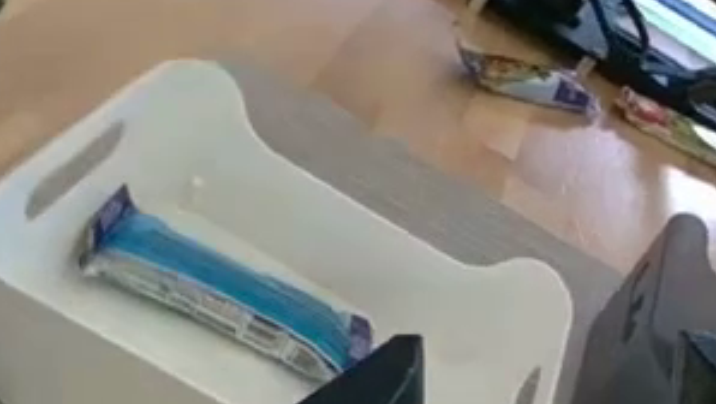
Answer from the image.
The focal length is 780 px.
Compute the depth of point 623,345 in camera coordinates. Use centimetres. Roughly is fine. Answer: Looks like 36 centimetres.
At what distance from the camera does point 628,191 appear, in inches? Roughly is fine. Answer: The depth is 22 inches.
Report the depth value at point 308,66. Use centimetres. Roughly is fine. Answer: Around 51 centimetres.
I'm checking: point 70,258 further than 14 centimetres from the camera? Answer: yep
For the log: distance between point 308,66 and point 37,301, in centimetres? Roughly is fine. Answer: Straight line: 31 centimetres.
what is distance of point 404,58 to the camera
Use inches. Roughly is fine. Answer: Around 22 inches.
